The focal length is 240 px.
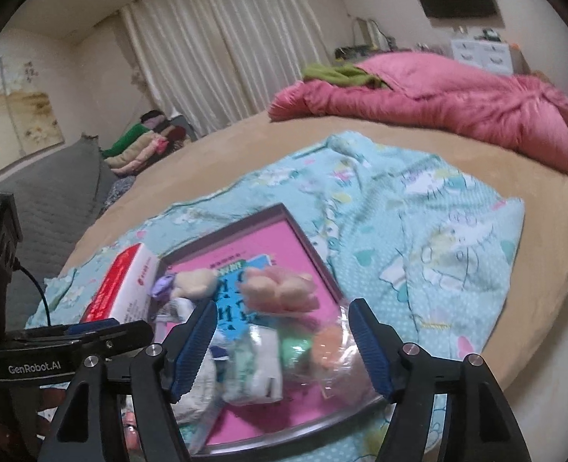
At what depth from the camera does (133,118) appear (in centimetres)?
210.0

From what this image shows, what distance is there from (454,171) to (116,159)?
2121 millimetres

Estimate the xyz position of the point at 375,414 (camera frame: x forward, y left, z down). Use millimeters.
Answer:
(128, -69, 137)

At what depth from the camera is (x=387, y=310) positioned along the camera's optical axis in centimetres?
19.6

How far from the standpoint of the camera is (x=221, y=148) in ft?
3.326

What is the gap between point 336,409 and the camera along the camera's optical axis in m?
0.141

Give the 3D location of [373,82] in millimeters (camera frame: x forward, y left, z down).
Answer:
(748, -348, -585)

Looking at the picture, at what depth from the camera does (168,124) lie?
2.165 metres

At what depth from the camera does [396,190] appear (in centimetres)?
32.4

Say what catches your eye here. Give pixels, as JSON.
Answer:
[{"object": "clear plastic bag", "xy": [335, 356]}]

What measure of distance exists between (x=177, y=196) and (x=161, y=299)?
50.0 centimetres

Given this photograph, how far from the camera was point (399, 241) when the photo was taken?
0.251 meters

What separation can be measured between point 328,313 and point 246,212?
0.285m

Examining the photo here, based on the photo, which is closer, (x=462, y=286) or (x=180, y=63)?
(x=462, y=286)

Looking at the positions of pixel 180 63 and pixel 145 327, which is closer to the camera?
pixel 145 327

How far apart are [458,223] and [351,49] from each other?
129.30 inches

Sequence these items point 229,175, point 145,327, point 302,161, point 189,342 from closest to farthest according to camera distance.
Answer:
point 189,342 → point 145,327 → point 302,161 → point 229,175

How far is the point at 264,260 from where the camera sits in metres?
0.310
